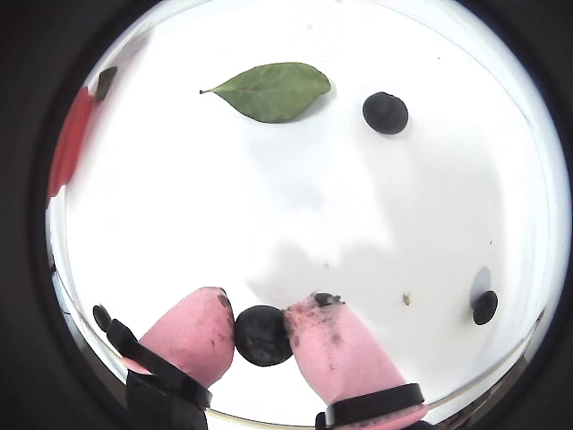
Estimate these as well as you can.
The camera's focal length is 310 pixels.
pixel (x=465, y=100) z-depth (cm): 15.1
